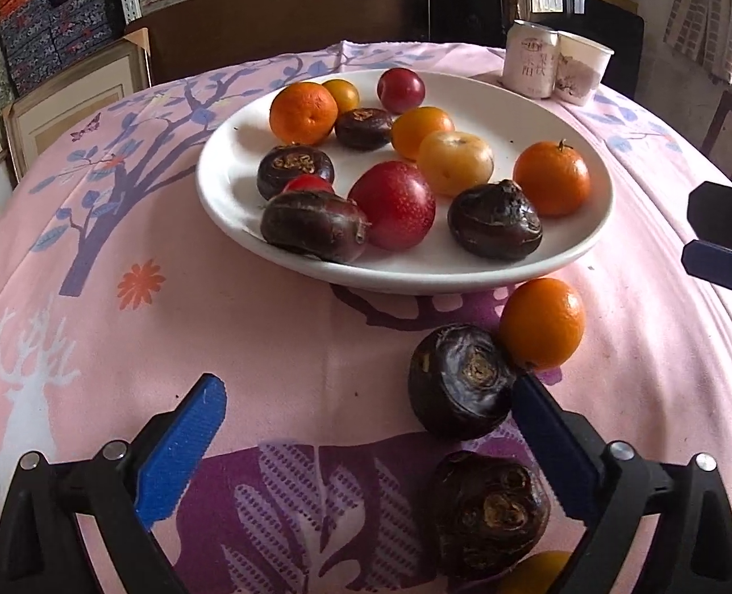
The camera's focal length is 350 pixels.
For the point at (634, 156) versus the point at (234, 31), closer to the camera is the point at (634, 156).
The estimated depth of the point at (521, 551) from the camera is 8 cm.
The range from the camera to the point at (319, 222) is 11 cm.
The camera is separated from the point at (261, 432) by 12 cm.
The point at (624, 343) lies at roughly 14 cm from the camera.
